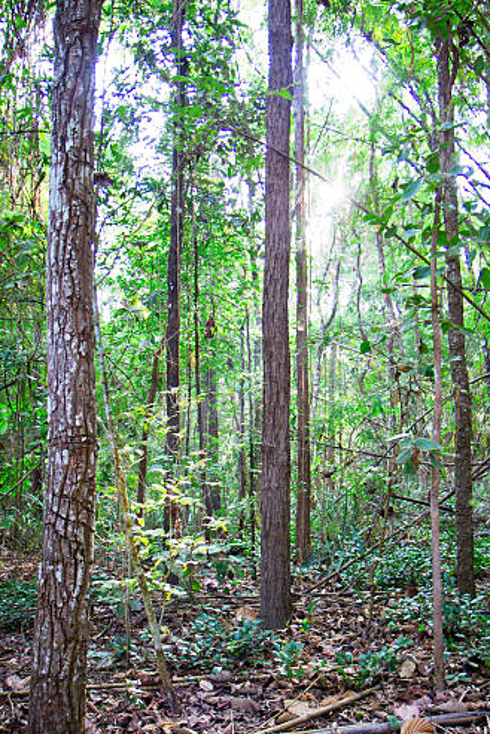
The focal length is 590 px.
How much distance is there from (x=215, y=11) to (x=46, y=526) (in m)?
6.00

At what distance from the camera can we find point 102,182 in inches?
115

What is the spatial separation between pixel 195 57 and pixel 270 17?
3.74 feet

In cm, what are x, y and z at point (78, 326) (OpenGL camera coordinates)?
(-77, 19, -278)

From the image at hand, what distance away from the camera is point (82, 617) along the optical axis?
2688mm

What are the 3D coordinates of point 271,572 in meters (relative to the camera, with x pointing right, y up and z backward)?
(0.23, -1.71, -4.87)

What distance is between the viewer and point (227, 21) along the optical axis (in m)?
6.39

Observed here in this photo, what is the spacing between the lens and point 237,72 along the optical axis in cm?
667

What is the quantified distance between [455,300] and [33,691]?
12.3ft

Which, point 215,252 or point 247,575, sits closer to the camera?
point 247,575

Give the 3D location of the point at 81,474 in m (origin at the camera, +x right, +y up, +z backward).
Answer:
(-0.75, -0.49, -2.73)

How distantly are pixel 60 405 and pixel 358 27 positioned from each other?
7.16 metres

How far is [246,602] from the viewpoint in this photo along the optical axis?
554cm

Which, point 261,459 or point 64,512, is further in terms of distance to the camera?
point 261,459

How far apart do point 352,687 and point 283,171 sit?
3996 mm

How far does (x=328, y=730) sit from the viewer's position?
293cm

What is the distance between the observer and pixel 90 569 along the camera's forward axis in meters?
2.72

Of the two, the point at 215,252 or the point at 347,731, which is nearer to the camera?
the point at 347,731

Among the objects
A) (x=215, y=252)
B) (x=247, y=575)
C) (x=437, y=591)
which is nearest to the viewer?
(x=437, y=591)

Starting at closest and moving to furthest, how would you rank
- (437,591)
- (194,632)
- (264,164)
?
(437,591)
(194,632)
(264,164)

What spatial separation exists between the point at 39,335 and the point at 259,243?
5005 millimetres

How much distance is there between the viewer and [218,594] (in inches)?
228

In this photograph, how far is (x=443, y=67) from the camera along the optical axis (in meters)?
4.66
